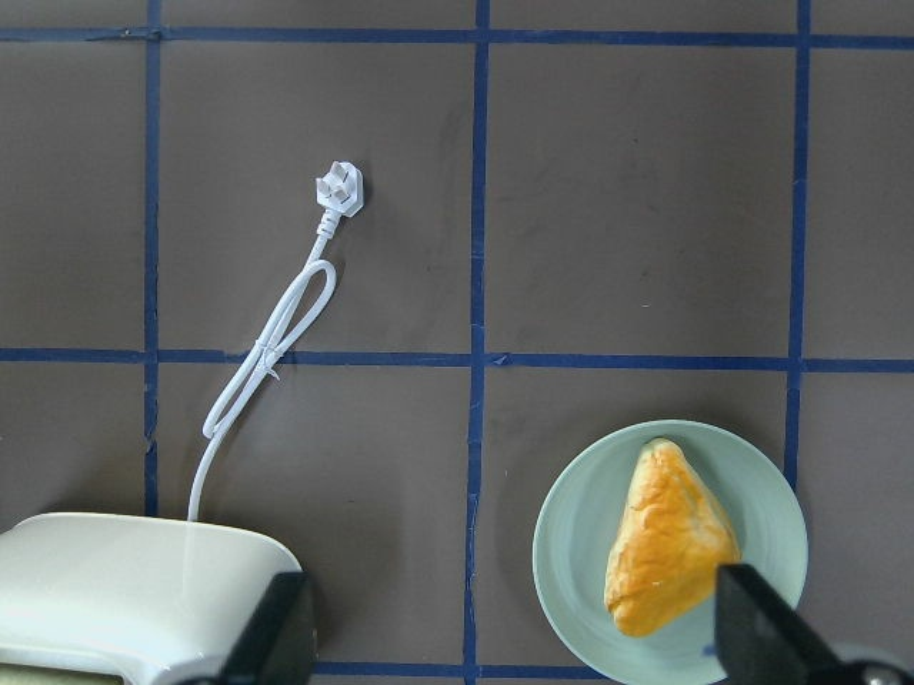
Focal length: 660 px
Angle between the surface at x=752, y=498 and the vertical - 65°
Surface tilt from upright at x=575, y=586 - 78°
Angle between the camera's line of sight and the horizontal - 87°
